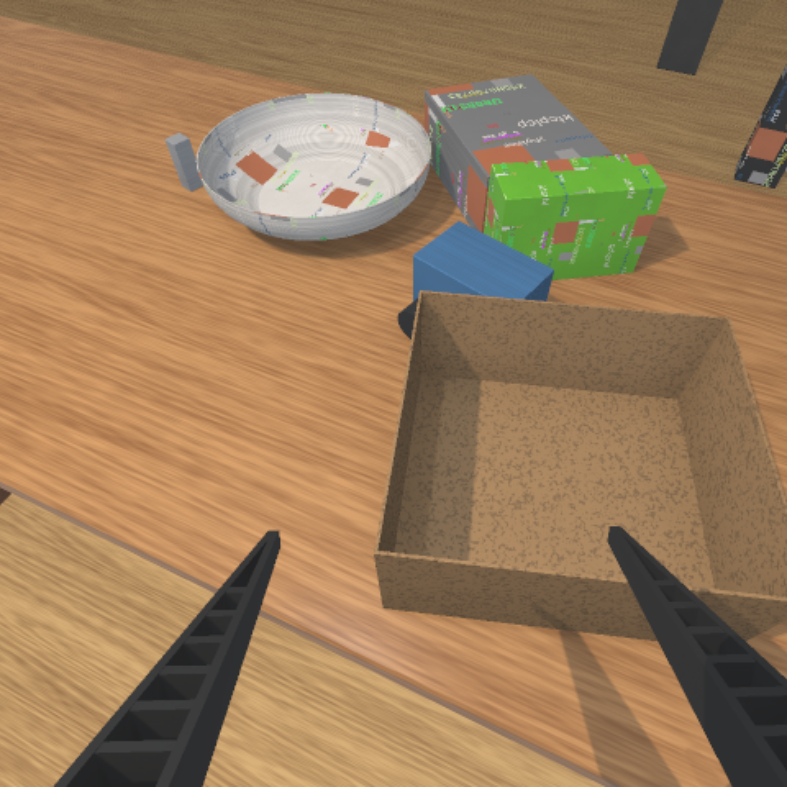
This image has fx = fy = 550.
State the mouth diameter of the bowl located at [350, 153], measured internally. 24 centimeters
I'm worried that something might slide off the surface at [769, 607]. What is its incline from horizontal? 89°
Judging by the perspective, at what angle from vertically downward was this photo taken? 37°
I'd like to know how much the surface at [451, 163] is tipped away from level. 90°
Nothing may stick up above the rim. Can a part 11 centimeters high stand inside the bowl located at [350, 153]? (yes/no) No
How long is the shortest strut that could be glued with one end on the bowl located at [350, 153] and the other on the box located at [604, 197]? 7 centimeters
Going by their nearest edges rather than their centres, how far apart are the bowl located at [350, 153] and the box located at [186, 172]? 2 centimeters
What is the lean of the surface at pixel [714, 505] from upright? 0°
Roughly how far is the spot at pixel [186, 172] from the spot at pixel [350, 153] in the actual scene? 19 centimeters
